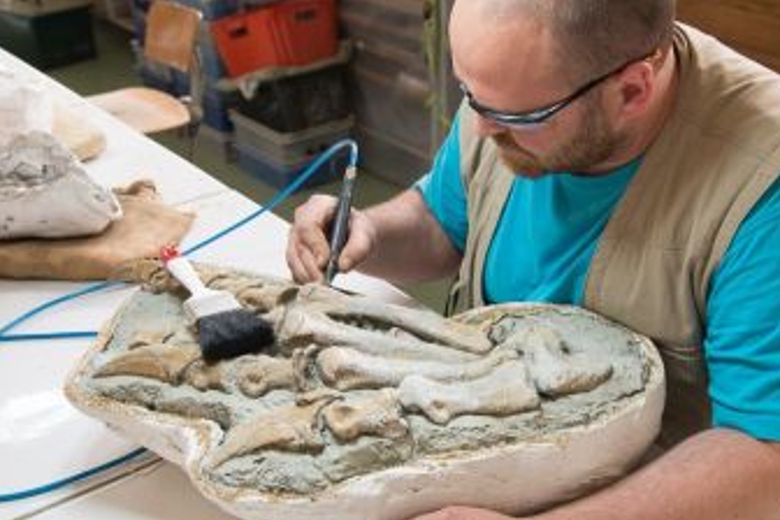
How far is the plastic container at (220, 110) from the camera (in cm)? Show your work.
Edge pixels: (218, 83), (213, 130)
Physical size parallel to the image plane ≈ 18.5 cm
Size in pixels = √((218 − 213)² + (130 − 83)²) = 47 px
Focal length ≈ 960 px
Distance from the camera = focal length × physical size / size in pixels = 960 × 18.5 / 47 = 377.9 cm
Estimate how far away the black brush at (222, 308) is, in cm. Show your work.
Edge pixels: (174, 248), (221, 361)
Physical size parallel to the image plane ≈ 13.6 cm
Size in pixels = √((221 − 174)² + (361 − 248)²) = 122 px
Distance from the camera = focal length × physical size / size in pixels = 960 × 13.6 / 122 = 107.0 cm
